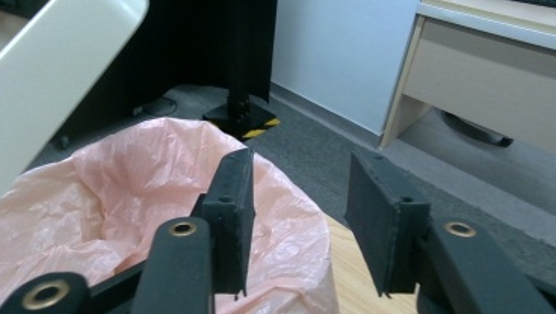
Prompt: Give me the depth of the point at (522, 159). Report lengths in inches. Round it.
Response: around 67 in

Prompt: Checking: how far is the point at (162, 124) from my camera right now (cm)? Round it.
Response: around 25 cm

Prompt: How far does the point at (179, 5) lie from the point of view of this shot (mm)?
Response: around 1609 mm

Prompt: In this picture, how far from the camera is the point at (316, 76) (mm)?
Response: around 1793 mm

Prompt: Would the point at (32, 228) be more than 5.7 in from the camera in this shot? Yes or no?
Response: yes

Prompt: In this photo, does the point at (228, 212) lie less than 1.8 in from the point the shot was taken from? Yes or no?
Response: no

